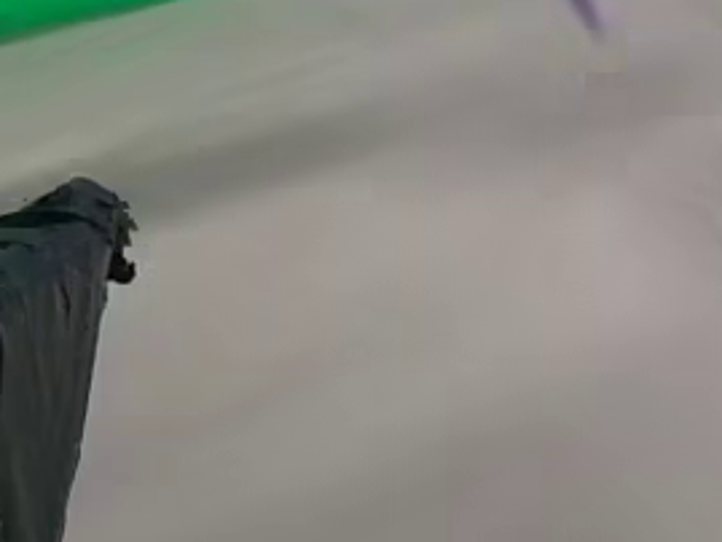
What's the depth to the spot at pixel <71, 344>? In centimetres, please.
The camera is 9.0cm from the spot at pixel <71, 344>.
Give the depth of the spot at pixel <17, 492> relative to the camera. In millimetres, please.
That's 76mm.
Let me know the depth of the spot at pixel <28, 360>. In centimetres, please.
7.8cm, roughly.
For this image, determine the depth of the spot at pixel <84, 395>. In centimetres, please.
9.4cm or so.
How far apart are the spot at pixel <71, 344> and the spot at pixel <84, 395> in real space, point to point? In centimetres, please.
Straight line: 0.6cm.
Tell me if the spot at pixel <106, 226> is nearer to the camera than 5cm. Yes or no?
No
